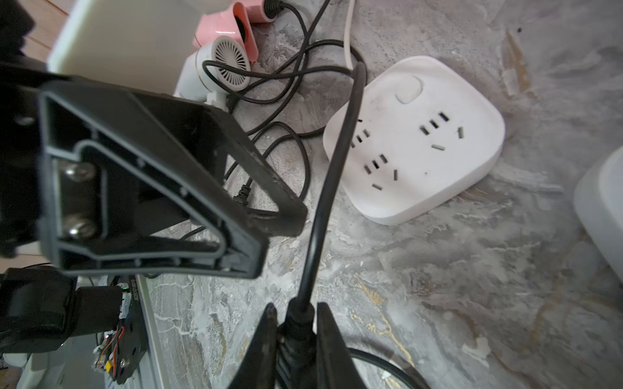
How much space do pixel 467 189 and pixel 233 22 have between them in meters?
0.336

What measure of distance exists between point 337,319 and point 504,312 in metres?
0.102

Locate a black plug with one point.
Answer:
[296,335]

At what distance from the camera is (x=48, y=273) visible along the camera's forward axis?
0.272 metres

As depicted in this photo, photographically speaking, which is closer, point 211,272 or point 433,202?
point 211,272

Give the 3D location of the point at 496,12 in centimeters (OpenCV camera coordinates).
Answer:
(14.8, -12.5, 16.2)

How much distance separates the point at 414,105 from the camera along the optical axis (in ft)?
0.484

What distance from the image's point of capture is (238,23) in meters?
0.332

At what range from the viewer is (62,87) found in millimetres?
66

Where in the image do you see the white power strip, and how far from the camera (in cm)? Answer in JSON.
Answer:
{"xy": [418, 141], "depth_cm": 14.0}

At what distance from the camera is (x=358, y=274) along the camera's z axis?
0.169 m

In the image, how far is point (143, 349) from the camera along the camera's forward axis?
29.8 centimetres

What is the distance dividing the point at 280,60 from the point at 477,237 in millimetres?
293

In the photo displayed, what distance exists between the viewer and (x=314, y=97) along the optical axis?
0.246 m

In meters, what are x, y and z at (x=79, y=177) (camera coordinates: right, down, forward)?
(-0.071, -0.004, 0.070)

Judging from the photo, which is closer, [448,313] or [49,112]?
[49,112]

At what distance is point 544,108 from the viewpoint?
0.133 metres

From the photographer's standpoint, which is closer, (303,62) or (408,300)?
(408,300)

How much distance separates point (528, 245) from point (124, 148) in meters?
0.196
